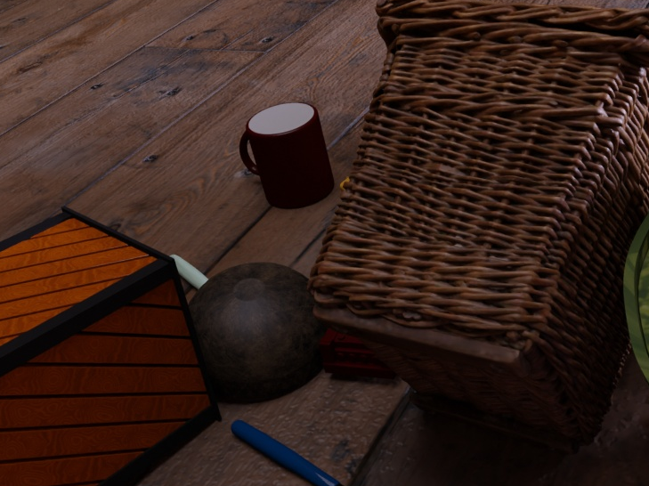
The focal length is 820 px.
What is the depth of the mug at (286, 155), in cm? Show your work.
Edges: (273, 106), (297, 208)
Real size ≈ 10.8 cm
Size in pixels = √((297 - 273)² + (208 - 106)²) = 105 px
Distance = focal length · real size / size in pixels = 820 · 10.8 / 105 = 84.3 cm
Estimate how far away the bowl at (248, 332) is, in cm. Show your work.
Edges: (256, 262), (256, 403)
Real size ≈ 10.8 cm
Size in pixels = 403 - 262 = 141 px
Distance = focal length · real size / size in pixels = 820 · 10.8 / 141 = 62.8 cm
